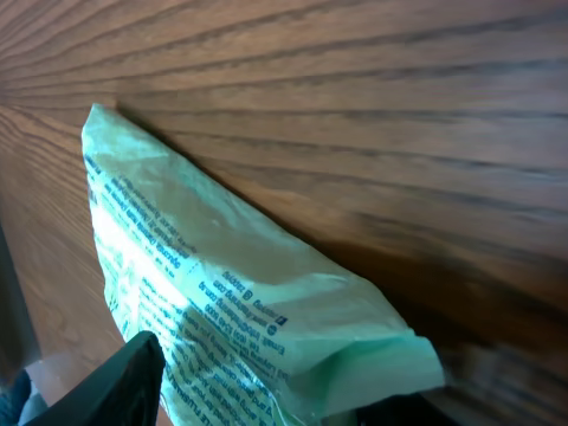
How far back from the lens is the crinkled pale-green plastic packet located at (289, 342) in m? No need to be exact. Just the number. 0.08
